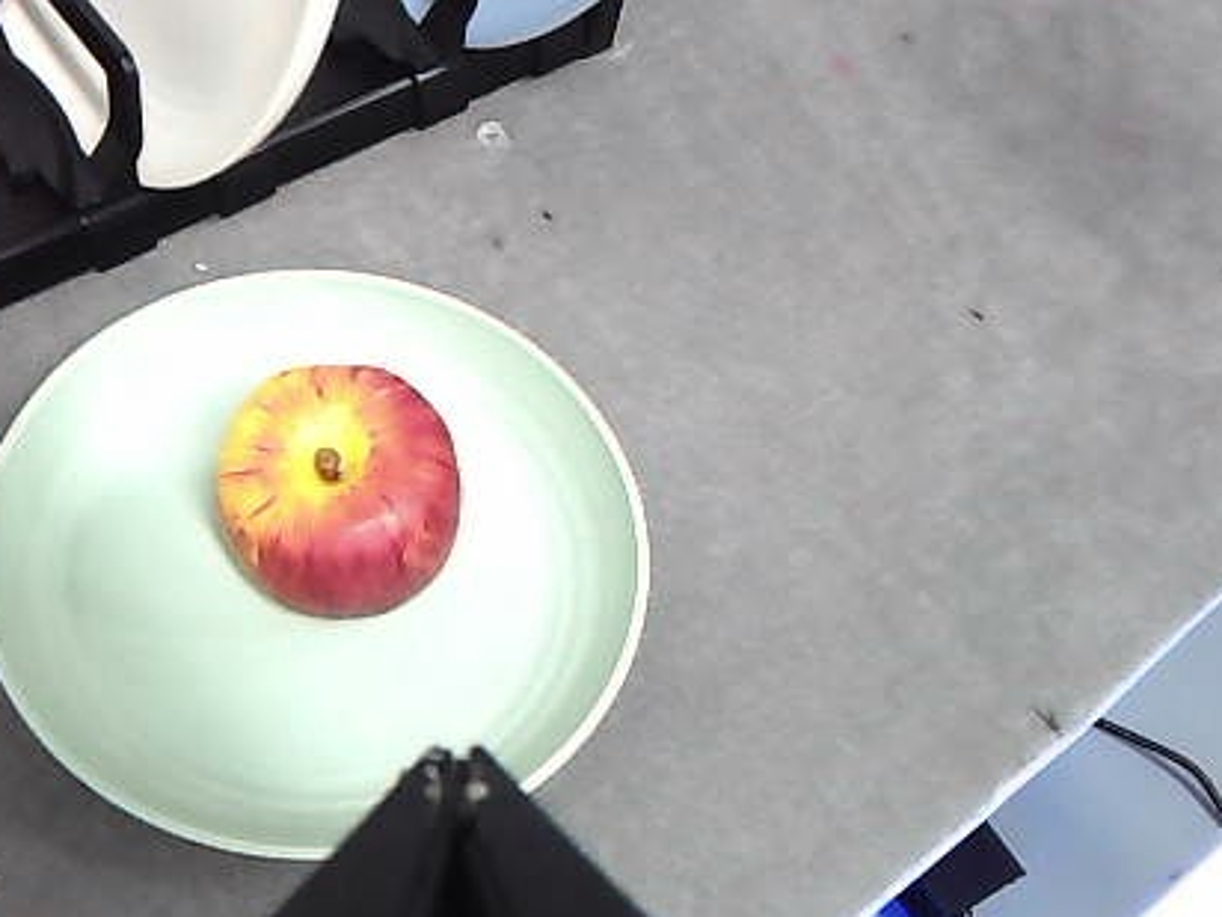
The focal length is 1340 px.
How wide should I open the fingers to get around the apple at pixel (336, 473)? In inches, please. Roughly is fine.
3 inches
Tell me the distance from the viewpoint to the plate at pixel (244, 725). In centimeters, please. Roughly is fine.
40 centimeters
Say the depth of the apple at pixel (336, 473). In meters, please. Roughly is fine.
0.37 meters
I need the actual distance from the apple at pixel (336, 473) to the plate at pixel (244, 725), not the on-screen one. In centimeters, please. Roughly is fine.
8 centimeters
